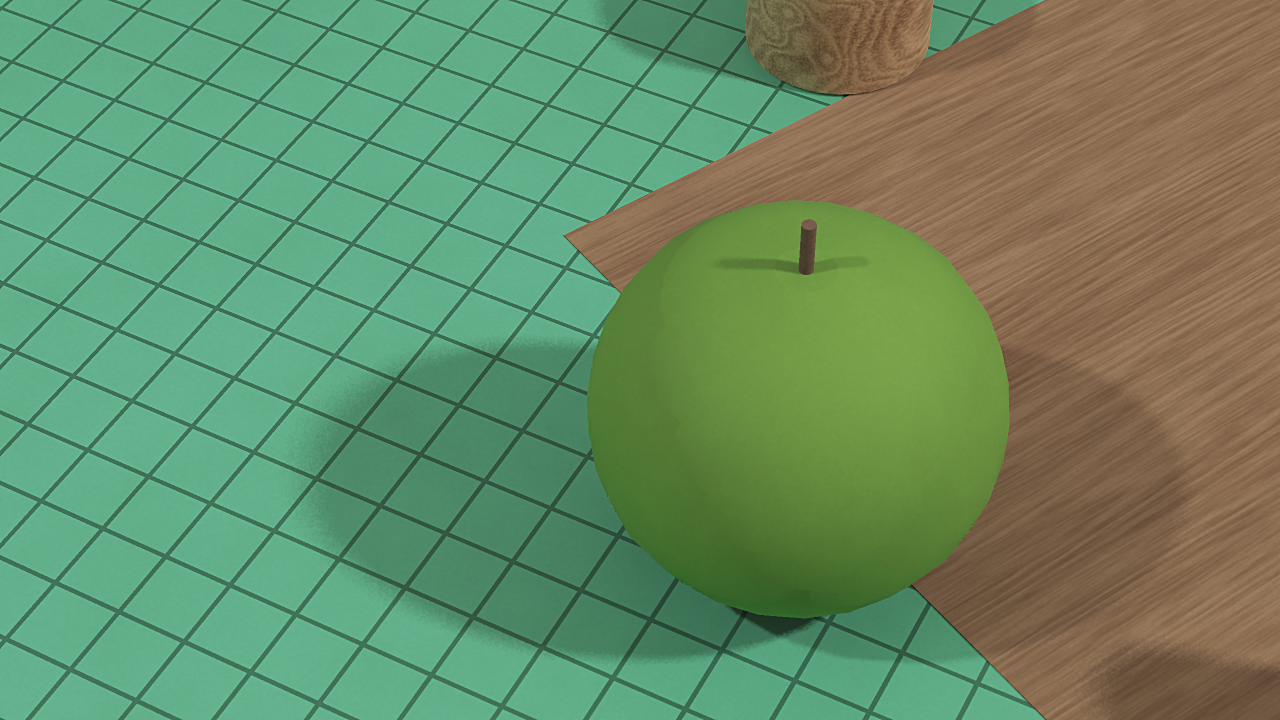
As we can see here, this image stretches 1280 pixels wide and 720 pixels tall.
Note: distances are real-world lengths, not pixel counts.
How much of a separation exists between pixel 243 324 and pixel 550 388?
0.211 ft

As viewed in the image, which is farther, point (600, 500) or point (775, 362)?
point (600, 500)

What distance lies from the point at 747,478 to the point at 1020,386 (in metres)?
0.10

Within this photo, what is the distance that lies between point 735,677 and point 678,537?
3.6 centimetres

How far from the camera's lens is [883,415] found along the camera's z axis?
37.3cm

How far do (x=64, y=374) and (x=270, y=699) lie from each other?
0.09m

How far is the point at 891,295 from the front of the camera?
0.38m

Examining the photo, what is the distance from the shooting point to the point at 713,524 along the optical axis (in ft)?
1.24

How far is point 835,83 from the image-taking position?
511mm

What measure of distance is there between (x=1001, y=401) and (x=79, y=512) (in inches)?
6.75

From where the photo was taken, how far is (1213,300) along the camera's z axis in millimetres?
471

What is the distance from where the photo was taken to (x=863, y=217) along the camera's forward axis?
397 millimetres

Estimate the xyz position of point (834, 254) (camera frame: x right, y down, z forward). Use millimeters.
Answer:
(32, -17, 385)

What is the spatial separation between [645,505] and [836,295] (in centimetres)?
4.7

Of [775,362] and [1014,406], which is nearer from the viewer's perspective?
[775,362]

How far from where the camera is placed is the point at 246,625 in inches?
16.41

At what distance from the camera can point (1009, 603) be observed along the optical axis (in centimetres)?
41.9

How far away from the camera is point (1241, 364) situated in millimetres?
459

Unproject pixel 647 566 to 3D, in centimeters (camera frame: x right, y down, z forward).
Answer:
(0.1, 3.8, 42.6)

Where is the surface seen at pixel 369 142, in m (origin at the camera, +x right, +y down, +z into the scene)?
(-0.058, -0.047, 0.505)
